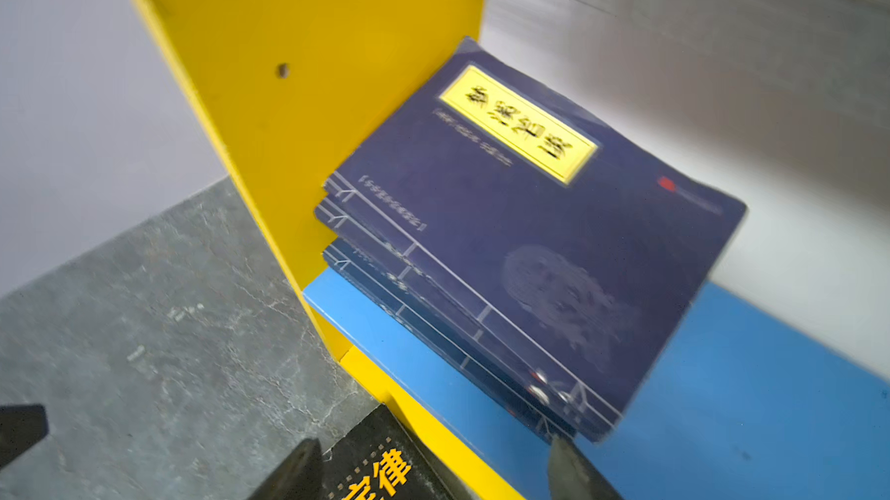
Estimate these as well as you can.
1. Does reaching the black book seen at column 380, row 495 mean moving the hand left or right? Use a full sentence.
Relative to the gripper, the black book seen at column 380, row 495 is on the left.
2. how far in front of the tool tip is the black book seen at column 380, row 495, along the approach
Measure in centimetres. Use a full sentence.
The approach depth from the fingertips to the black book seen at column 380, row 495 is about 10.3 centimetres.
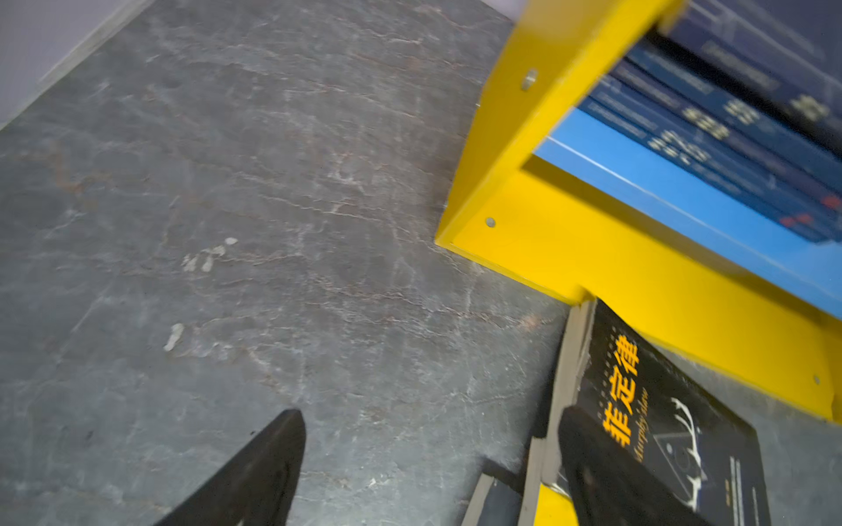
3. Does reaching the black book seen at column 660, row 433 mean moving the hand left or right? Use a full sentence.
Relative to the gripper, the black book seen at column 660, row 433 is on the right.
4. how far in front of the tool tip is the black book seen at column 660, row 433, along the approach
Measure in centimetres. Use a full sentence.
The approach depth from the fingertips to the black book seen at column 660, row 433 is about 9.4 centimetres.
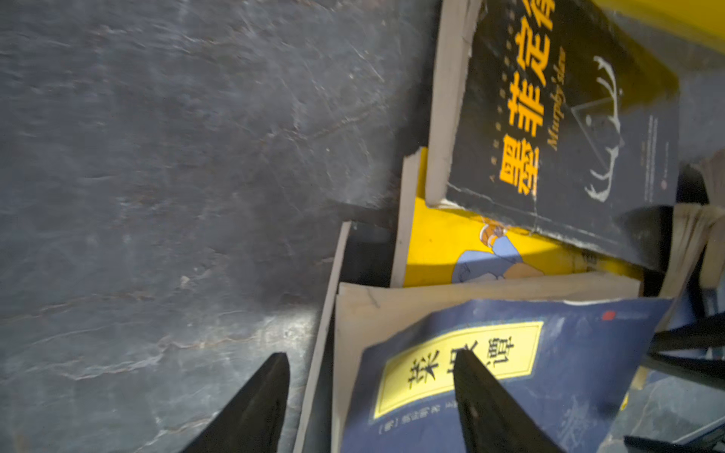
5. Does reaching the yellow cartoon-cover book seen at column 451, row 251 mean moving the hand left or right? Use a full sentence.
Relative to the gripper, the yellow cartoon-cover book seen at column 451, row 251 is on the right.
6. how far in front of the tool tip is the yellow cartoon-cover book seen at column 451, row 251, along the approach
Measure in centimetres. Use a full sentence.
The approach depth from the fingertips to the yellow cartoon-cover book seen at column 451, row 251 is about 5.0 centimetres.
